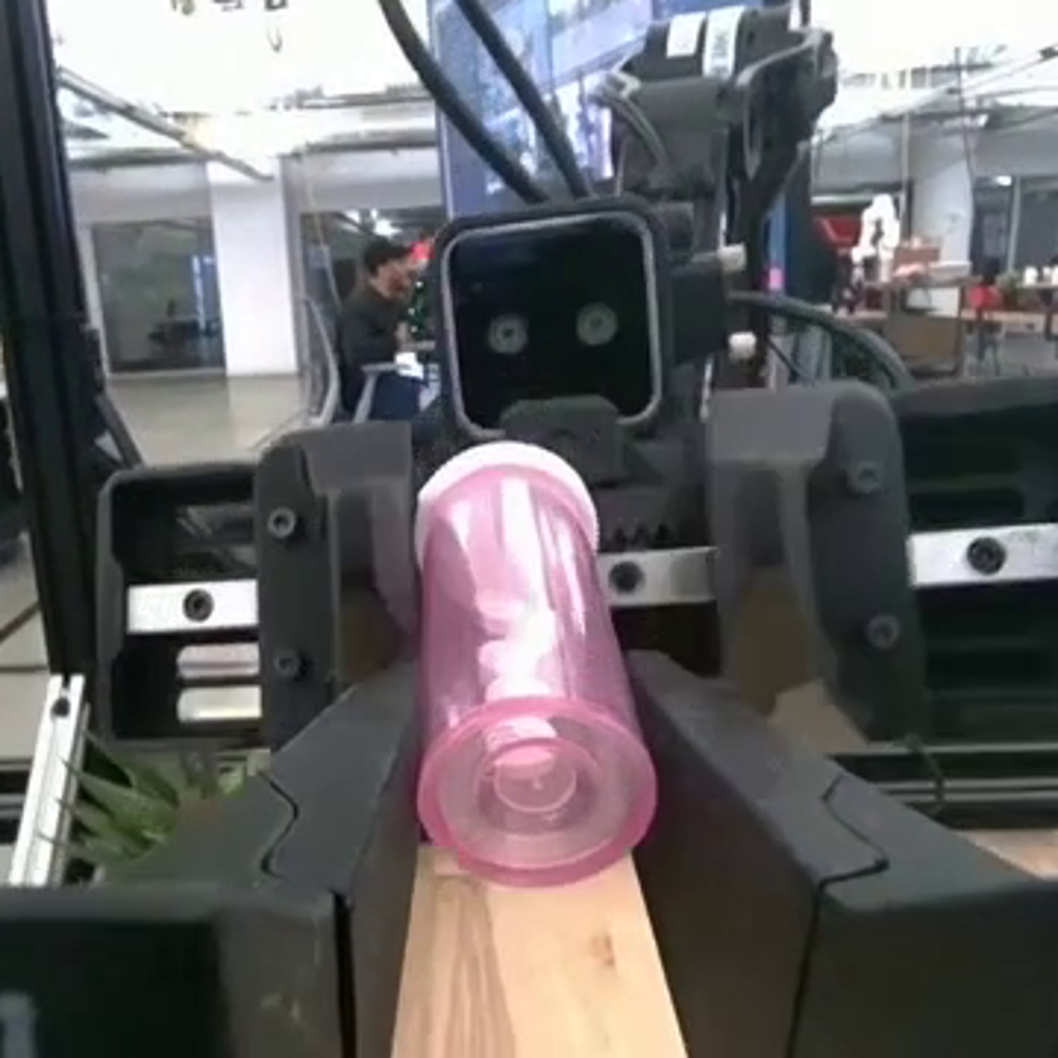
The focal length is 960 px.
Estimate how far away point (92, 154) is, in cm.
455.6
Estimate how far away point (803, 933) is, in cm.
6.6
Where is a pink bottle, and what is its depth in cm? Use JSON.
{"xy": [539, 765], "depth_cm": 8.8}
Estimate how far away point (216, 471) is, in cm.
18.7
